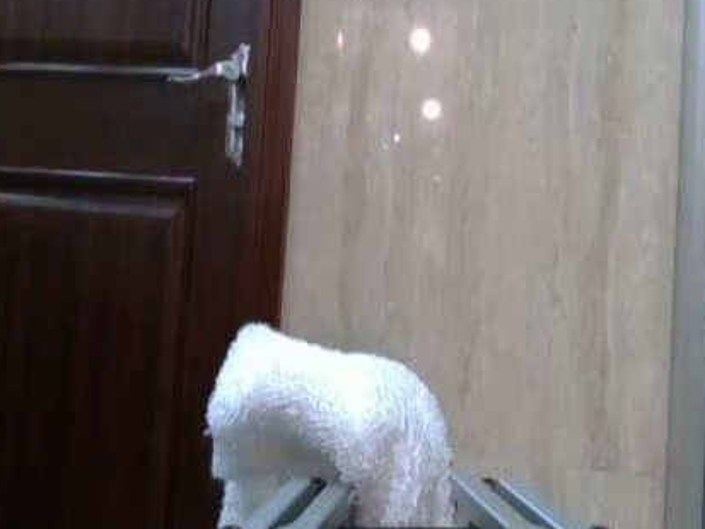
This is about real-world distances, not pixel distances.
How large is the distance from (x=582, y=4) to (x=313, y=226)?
0.412 metres

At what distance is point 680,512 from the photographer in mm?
610

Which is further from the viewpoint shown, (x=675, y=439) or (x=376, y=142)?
(x=376, y=142)

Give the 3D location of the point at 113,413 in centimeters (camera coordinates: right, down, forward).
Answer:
(-38.1, 17.9, 88.2)

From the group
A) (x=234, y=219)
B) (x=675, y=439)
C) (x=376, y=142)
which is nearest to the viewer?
(x=675, y=439)

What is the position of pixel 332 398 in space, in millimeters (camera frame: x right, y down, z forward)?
(-7, 33, 179)

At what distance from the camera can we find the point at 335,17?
762mm

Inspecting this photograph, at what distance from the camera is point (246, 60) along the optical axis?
875mm

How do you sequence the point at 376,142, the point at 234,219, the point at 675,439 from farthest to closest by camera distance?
the point at 234,219 > the point at 376,142 > the point at 675,439

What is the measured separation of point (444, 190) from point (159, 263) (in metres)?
0.461

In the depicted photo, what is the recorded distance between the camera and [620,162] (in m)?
0.689

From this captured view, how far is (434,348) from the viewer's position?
2.320 ft

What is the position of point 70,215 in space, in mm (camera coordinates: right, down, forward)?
(-460, -59, 912)

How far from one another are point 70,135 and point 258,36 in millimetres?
377

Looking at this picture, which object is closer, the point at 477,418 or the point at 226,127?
the point at 477,418

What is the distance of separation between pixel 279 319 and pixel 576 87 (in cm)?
44.6

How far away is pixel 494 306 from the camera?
0.699 meters

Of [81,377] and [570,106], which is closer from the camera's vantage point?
[570,106]

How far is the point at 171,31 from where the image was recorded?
907mm

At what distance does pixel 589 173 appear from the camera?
694 mm

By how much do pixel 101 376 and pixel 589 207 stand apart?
0.753 m

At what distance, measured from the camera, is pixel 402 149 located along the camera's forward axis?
2.410 ft

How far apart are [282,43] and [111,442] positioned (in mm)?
539
